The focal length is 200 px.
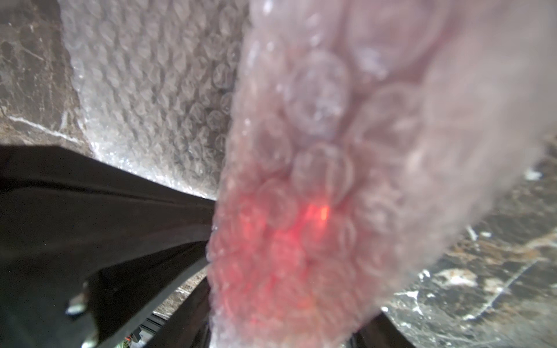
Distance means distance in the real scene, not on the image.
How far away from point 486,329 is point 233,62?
0.176m

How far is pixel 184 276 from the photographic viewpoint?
0.091 m

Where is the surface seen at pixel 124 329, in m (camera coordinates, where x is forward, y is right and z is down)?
(0.075, -0.059, 0.057)

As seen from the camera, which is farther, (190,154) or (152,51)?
(190,154)

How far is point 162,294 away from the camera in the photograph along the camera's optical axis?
85 millimetres

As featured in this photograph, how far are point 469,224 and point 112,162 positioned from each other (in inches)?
8.38

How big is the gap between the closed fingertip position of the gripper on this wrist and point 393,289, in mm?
64

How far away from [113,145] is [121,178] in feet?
0.286

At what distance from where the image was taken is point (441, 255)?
0.300 feet

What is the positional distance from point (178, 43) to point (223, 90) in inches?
1.11

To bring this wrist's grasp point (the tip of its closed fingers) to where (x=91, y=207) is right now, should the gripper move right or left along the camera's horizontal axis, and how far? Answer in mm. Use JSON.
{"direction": "left", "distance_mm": 54}

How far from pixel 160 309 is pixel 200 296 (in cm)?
22.1

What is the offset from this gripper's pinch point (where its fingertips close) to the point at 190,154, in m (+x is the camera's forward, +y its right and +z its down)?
(0.020, -0.052, -0.061)

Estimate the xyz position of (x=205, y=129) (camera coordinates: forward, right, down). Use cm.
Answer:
(10.3, -3.8, -2.2)

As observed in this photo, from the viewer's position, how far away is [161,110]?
108 mm

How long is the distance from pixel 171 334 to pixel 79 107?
14.8 centimetres

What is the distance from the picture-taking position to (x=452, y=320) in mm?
105

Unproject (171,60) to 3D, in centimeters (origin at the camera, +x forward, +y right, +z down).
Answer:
(9.4, -5.2, -5.1)

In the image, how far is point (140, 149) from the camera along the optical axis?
0.127 meters

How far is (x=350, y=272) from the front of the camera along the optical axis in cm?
7.9

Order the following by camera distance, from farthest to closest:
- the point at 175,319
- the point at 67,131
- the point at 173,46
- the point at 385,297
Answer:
1. the point at 67,131
2. the point at 385,297
3. the point at 173,46
4. the point at 175,319

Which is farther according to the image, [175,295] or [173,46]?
[175,295]

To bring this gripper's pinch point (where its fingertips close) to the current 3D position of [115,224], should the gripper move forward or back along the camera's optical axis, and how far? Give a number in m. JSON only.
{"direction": "back", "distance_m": 0.040}

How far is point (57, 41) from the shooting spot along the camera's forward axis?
0.369 ft

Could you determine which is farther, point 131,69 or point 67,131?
point 67,131

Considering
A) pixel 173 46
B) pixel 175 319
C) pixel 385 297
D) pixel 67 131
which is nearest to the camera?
pixel 175 319

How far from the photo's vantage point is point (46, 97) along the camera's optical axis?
136 millimetres
